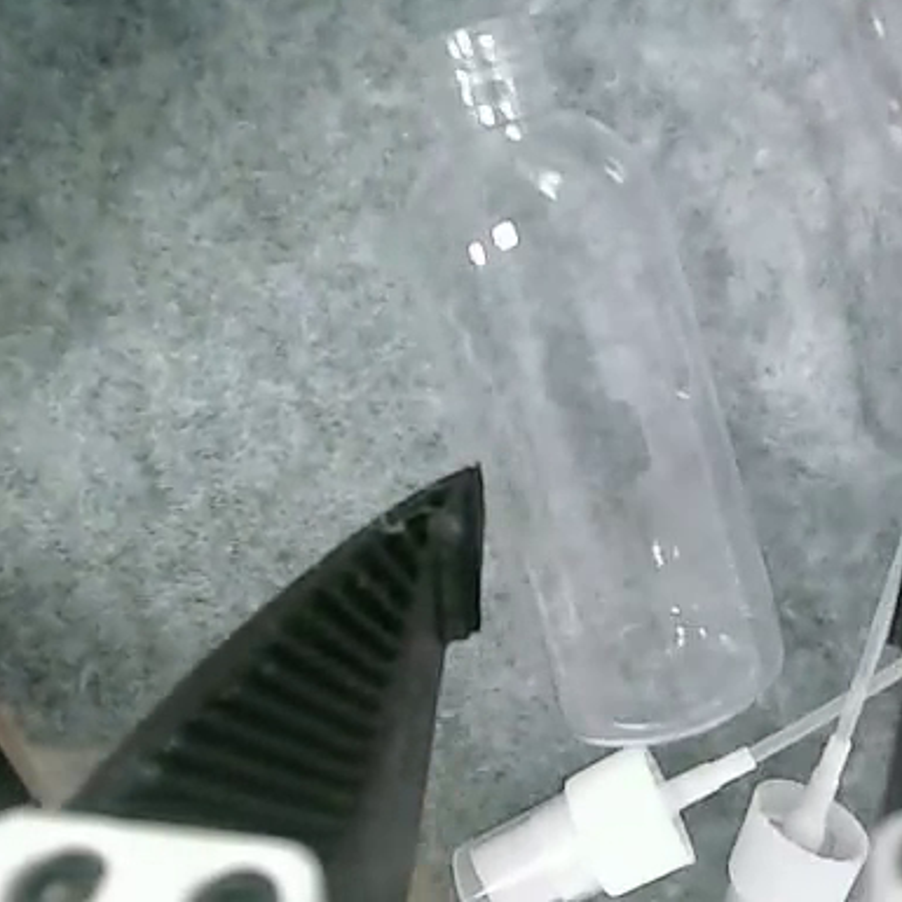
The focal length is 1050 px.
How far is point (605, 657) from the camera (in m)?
0.203
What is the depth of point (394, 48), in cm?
18.0
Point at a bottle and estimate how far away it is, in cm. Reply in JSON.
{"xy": [535, 212], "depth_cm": 18.7}
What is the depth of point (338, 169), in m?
0.182
